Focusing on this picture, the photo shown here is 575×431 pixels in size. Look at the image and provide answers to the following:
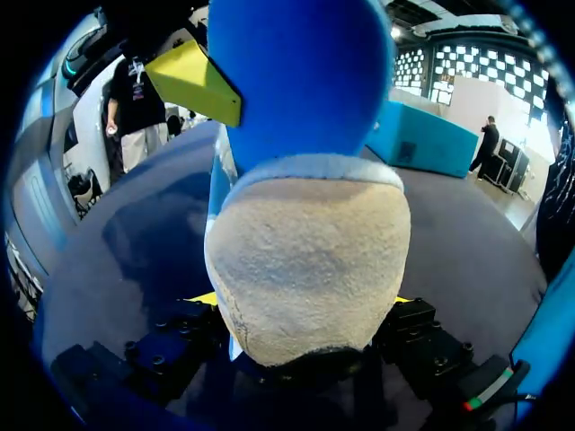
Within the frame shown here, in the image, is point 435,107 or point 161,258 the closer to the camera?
point 161,258

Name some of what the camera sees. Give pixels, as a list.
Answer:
- blue insole [296,80]

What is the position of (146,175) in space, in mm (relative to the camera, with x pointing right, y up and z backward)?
(-334, 99, -303)

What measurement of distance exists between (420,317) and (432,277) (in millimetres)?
121

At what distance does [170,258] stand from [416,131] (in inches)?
18.34

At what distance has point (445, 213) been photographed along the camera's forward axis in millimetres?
241

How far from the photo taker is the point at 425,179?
336 mm

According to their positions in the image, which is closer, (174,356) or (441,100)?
(174,356)

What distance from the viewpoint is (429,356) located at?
4.2 cm

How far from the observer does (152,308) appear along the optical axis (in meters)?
0.111

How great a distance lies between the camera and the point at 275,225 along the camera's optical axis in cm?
5.1

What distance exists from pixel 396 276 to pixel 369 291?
0.012m

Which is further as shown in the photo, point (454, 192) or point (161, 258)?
point (454, 192)

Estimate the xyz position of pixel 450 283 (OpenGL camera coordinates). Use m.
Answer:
(0.157, -0.065, -0.143)

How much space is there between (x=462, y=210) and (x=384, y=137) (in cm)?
23.2

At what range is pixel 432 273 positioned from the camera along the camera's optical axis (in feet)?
0.509

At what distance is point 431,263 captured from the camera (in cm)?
16.6

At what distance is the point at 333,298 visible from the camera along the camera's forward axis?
5.4 cm
